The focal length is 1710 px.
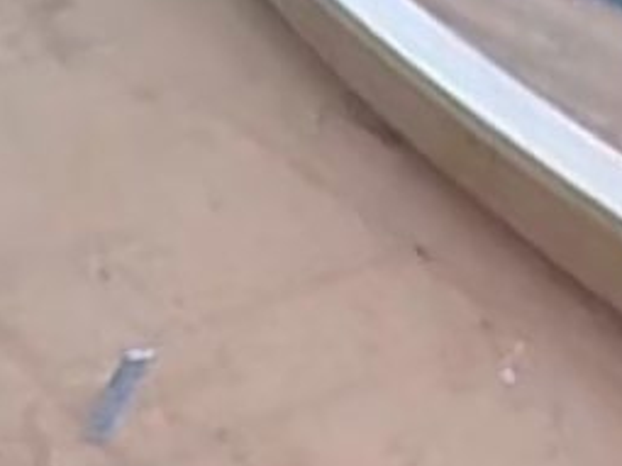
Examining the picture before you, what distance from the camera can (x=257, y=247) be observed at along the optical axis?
124.9 cm

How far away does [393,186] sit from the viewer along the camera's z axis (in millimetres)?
1332

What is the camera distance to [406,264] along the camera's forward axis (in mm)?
1259

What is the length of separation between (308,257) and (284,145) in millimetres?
142

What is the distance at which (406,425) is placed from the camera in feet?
3.546

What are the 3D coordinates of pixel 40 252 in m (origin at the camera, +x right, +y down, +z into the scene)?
(-0.189, 0.013, 1.187)

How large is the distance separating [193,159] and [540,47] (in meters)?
0.408

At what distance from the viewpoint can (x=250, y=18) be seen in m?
1.540

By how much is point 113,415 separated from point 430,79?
361 mm

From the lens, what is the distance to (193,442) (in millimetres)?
1040

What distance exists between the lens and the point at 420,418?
1.090 m

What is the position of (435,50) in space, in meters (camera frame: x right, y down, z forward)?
(0.092, -0.136, 1.304)

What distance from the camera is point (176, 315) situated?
3.817 ft

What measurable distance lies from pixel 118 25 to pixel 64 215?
30.2 centimetres

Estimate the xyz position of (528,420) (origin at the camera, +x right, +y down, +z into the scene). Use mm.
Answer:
(136, 119, 1106)

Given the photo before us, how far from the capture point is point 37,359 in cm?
108.5

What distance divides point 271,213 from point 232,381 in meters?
0.218
